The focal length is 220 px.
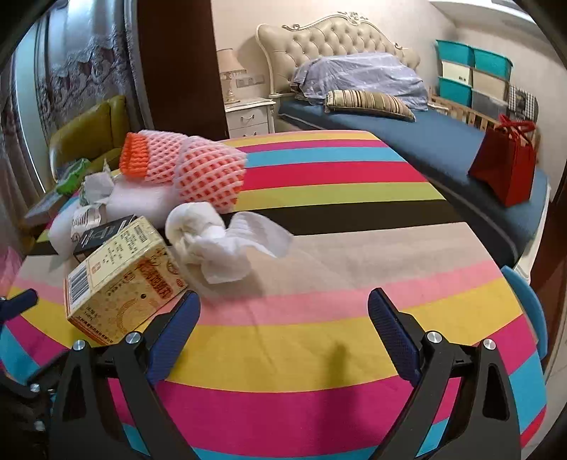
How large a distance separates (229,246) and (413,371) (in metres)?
0.125

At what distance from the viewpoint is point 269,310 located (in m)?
0.144

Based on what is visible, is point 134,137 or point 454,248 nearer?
point 454,248

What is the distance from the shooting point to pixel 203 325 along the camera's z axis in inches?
5.35

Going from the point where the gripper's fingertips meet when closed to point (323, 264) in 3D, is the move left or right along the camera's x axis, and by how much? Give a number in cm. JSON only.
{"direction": "right", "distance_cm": 2.9}

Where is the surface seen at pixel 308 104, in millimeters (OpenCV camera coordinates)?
(165, -952, 1409)

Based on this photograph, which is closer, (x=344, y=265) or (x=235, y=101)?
(x=344, y=265)

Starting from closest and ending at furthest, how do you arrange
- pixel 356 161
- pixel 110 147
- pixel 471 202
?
pixel 356 161
pixel 471 202
pixel 110 147

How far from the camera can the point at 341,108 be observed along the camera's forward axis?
1094mm

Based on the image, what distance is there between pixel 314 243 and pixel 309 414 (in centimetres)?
13.6

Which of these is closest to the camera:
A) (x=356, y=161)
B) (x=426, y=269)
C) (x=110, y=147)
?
(x=426, y=269)

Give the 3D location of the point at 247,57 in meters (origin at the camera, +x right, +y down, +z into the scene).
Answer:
(-0.331, -1.508, 1.405)

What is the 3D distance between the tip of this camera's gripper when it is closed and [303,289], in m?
0.029

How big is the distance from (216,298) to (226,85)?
1873mm

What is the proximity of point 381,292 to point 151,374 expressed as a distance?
0.110 meters

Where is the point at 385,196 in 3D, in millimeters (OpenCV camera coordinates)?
(117, -44, 235)

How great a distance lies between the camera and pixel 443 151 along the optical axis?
663 mm

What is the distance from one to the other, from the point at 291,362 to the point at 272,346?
0.016 metres

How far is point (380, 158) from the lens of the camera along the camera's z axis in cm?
31.4

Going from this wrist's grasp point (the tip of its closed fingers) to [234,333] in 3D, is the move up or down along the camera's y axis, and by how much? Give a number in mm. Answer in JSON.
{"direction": "down", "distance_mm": 30}

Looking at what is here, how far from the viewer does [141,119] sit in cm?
128.1

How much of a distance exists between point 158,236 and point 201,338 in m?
0.076

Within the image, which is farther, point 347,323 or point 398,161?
point 398,161

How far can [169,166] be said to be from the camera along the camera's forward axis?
0.224 meters

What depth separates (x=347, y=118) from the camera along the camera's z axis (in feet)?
3.402

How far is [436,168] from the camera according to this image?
60.6cm

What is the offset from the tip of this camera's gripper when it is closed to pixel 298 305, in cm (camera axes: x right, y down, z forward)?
(0.7, 1.4, 1.6)
